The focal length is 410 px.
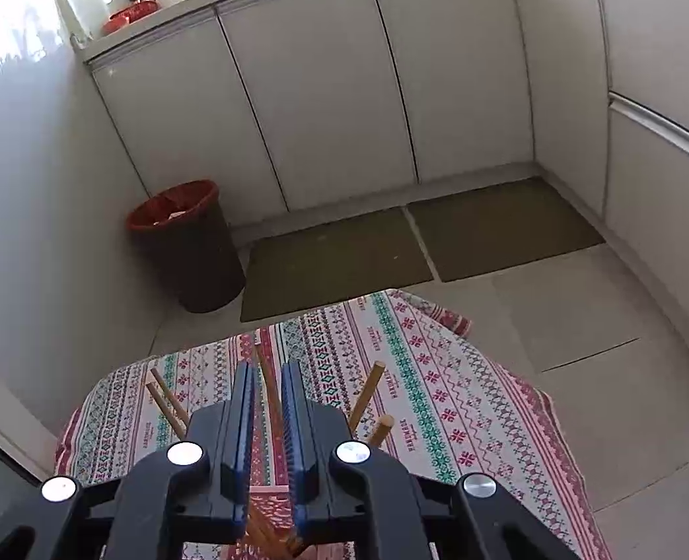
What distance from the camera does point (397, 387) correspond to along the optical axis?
452mm

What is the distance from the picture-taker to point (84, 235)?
78.3 cm

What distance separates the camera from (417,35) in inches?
36.33

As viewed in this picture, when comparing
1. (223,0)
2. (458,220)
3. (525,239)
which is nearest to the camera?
(223,0)

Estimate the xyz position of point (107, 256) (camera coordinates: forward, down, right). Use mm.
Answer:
(862, -57, -567)

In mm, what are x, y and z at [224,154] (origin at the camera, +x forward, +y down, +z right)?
(1080, -357, -330)

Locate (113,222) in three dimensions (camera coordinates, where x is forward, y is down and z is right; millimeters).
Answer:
(916, -149, -584)

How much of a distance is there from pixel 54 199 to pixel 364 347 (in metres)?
0.706

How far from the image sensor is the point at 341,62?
3.133 feet

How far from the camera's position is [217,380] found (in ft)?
1.637

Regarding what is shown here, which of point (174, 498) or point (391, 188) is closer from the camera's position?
point (174, 498)

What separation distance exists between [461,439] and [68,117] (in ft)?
3.360

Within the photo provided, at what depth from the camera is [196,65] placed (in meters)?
0.912

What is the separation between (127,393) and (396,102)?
95.3 centimetres

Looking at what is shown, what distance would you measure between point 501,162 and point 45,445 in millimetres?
1324

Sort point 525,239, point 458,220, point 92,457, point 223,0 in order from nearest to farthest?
1. point 92,457
2. point 223,0
3. point 525,239
4. point 458,220

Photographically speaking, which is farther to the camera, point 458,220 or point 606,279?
point 458,220

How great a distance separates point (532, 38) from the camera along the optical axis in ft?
2.901

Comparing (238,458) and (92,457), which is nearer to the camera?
(238,458)

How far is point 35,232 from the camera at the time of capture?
0.619 m

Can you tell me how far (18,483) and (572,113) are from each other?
1327mm

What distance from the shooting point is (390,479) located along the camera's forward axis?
0.073 m

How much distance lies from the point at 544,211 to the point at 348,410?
933mm
